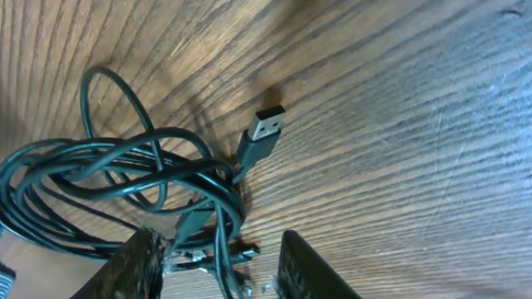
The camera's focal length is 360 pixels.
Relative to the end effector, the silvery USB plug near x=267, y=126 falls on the right.
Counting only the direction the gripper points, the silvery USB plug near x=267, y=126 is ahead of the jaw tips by 0.054 meters.
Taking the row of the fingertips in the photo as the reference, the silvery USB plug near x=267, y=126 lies above it.
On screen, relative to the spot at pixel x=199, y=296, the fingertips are higher.
